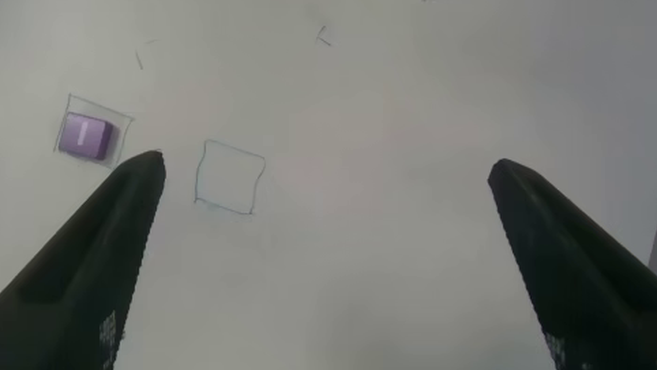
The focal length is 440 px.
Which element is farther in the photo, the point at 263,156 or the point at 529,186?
the point at 263,156

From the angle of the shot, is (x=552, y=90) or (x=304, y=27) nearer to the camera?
(x=304, y=27)

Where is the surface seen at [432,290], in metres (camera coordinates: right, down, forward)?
(0.083, 0.085, 0.364)

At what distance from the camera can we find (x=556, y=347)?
100 mm

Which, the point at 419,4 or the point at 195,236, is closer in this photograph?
the point at 195,236

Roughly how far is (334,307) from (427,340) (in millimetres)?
80

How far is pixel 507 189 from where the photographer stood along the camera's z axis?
0.402ft

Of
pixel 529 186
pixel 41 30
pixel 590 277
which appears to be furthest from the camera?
pixel 41 30

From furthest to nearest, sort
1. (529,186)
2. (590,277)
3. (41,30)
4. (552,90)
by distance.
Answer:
(552,90)
(41,30)
(529,186)
(590,277)

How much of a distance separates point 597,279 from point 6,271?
0.37 m

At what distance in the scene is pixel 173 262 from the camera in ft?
1.09

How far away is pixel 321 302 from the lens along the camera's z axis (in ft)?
1.15

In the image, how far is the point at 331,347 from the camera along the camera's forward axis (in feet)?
1.14

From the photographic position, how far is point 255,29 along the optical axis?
352 mm

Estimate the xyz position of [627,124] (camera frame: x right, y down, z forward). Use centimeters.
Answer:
(25.6, -5.1, 40.0)

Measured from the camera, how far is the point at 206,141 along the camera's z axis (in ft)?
1.12

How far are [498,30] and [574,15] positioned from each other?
7.1cm

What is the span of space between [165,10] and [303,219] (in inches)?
7.80

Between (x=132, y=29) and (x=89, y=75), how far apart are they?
1.96 inches

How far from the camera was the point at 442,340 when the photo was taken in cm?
36.2

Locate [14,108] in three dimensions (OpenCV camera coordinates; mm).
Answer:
(-241, -59, 319)

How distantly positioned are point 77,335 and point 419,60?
34.7 cm

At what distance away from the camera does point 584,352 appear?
0.298 ft
